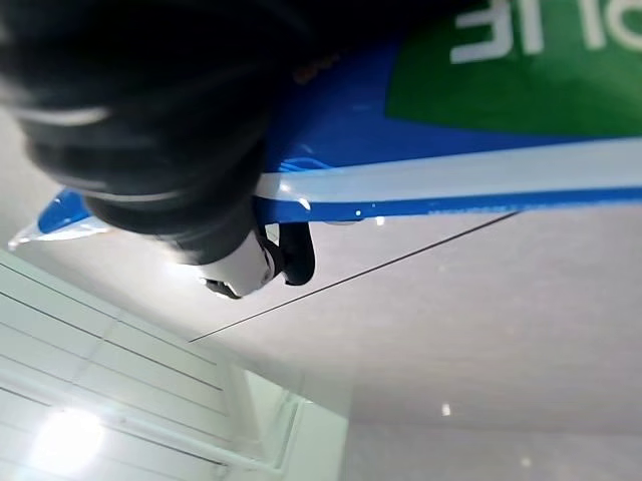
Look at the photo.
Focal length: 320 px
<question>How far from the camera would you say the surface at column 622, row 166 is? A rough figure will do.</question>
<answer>5 centimeters</answer>
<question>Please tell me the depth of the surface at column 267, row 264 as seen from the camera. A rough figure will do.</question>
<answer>11 centimeters</answer>
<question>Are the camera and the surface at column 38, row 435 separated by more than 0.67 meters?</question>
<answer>Yes</answer>
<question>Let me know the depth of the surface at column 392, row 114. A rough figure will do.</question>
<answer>6 centimeters</answer>
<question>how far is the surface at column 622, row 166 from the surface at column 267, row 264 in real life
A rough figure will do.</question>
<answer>9 centimeters</answer>
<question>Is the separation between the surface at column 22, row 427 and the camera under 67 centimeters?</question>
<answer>No</answer>
